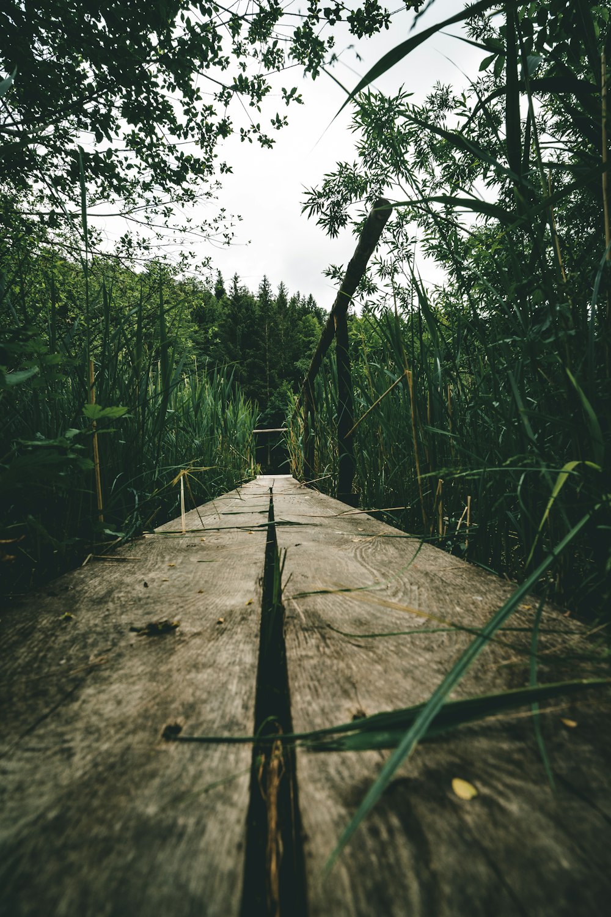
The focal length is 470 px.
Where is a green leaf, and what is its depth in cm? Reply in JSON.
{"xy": [444, 692], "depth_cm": 29.8}
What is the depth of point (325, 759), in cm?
31.9
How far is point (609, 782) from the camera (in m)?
0.307
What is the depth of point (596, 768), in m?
0.315
